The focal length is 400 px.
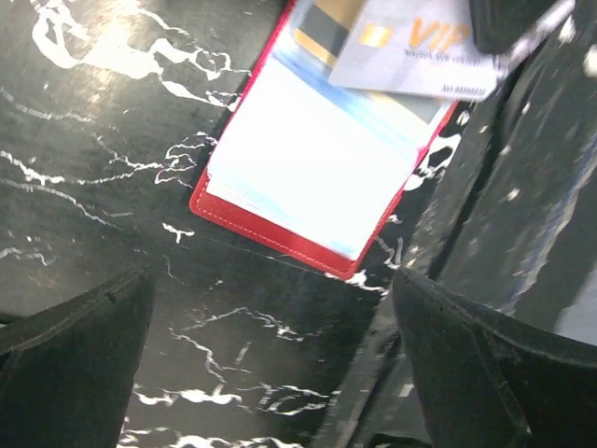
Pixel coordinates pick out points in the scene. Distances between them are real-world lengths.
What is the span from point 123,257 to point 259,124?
9.4 cm

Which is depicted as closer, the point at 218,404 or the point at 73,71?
the point at 73,71

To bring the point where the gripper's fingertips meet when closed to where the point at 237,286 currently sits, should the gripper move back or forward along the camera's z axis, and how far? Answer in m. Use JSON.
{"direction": "forward", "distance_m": 0.072}

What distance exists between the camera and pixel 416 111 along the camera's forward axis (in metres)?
0.213

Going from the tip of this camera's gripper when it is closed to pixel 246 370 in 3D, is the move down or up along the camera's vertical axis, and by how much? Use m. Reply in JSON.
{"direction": "down", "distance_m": 0.068}

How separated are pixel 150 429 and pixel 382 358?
154 mm

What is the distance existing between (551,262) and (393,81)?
18.9 centimetres

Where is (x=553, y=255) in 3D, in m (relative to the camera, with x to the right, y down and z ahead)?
(0.176, 0.022, 0.285)

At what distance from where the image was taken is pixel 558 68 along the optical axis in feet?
0.815

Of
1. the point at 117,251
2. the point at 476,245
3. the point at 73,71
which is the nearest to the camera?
the point at 73,71

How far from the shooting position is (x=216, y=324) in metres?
0.224

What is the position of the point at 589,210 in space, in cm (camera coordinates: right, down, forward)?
(19.8, -0.9, 28.2)

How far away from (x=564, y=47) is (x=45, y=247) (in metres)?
0.308

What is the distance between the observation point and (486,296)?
0.923 feet

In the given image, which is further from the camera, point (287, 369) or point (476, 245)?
point (476, 245)

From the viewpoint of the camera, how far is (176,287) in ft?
0.692

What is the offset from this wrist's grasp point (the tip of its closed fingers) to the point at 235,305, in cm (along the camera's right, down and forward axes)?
(-2.5, 2.7, 7.5)

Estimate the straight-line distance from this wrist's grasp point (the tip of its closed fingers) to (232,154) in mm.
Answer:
68

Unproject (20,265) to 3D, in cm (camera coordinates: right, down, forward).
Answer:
(-13.3, 2.0, 18.4)

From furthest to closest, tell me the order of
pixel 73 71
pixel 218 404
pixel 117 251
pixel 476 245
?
pixel 476 245, pixel 218 404, pixel 117 251, pixel 73 71

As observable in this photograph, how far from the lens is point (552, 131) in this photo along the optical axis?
260 mm

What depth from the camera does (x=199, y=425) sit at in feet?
0.786

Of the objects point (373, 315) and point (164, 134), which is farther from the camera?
point (373, 315)

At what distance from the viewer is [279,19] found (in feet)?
0.617

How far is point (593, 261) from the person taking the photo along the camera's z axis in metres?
0.299

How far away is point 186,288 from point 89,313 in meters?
0.117
